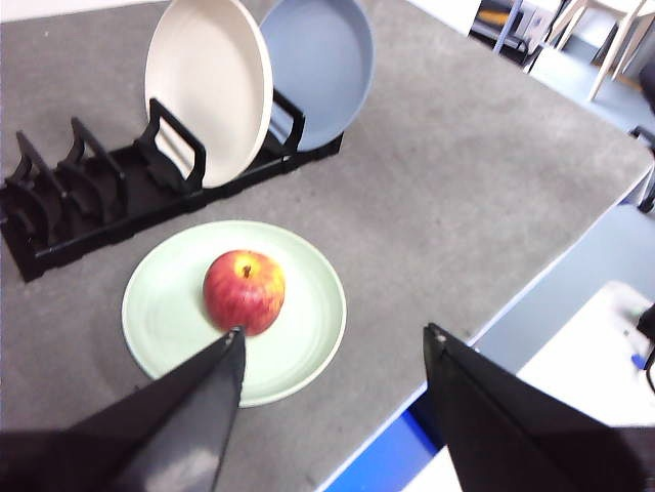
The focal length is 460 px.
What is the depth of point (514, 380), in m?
0.10
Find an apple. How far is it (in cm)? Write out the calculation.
Pixel: (244, 281)
Edge pixels: (203, 281), (283, 302)
Apparent size = √((283 − 203)² + (302 − 281)²) = 83 px
Physical size ≈ 7.1 cm
Depth = focal length × physical size / apparent size = 460 × 7.1 / 83 = 39.3 cm
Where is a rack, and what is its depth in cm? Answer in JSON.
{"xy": [62, 212], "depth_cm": 43.2}
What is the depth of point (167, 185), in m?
0.52
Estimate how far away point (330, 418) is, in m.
0.40
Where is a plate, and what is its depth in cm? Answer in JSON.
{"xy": [167, 325], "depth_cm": 42.3}
